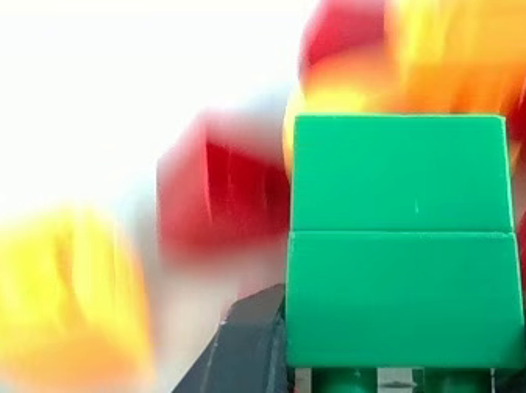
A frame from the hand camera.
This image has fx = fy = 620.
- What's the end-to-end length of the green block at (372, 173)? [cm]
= 3.1
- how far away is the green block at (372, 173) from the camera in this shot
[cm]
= 9.1
